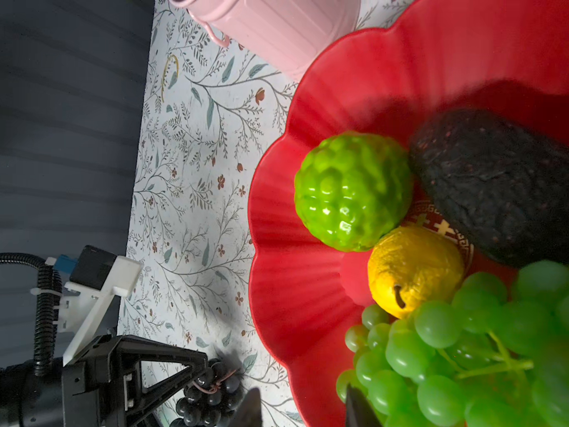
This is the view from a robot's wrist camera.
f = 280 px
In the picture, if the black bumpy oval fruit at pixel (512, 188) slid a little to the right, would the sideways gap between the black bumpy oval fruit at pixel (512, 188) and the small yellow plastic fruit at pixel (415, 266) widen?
yes
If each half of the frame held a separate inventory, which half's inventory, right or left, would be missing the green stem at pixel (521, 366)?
left
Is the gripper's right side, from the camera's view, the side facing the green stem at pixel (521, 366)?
yes
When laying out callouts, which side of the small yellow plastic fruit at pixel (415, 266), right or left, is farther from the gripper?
right
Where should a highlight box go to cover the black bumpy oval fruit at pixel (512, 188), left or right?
right
